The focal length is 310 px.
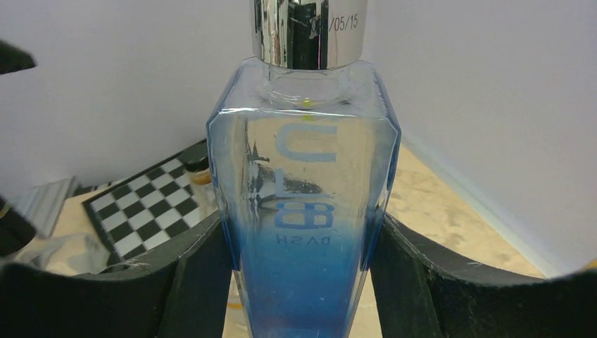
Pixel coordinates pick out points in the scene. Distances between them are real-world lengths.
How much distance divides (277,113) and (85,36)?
631 mm

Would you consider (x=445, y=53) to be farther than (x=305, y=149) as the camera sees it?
Yes

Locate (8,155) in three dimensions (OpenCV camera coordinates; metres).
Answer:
(-0.595, -0.035, 0.609)

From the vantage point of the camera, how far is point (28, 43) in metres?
0.517

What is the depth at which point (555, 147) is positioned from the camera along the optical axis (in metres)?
0.375

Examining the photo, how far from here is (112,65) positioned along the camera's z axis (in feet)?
1.891

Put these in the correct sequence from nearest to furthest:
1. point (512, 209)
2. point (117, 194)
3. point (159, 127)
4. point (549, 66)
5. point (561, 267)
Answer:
point (549, 66)
point (561, 267)
point (512, 209)
point (117, 194)
point (159, 127)

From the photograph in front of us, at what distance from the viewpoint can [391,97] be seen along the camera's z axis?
2.325ft

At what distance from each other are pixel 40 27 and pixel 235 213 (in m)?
0.639

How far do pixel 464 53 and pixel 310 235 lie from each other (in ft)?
1.611

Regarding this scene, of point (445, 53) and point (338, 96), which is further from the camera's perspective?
point (445, 53)

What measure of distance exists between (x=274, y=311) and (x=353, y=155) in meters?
0.082

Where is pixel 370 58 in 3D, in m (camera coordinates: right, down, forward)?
(0.162, -0.279, 0.745)

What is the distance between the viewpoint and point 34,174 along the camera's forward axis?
2.120ft

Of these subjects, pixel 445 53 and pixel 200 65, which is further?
pixel 200 65

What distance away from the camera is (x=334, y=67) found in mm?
90

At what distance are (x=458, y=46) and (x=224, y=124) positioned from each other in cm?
51.2

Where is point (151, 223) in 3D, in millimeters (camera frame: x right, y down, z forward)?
(-260, 86, 518)

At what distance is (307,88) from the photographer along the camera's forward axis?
0.092 m

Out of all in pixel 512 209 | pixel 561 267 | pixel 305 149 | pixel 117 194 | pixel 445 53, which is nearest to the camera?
pixel 305 149

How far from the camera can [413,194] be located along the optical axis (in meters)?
0.535

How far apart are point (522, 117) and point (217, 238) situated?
45.2cm

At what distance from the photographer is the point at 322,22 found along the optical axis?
0.083 meters
